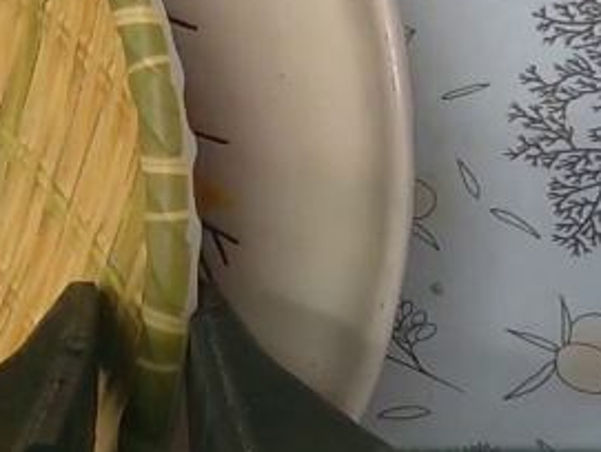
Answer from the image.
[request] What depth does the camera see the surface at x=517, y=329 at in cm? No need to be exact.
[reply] around 17 centimeters
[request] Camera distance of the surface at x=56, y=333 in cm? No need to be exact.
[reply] around 11 centimeters
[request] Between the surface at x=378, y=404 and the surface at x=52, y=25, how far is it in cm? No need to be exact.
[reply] around 10 centimeters
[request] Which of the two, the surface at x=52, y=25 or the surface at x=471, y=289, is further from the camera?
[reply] the surface at x=471, y=289
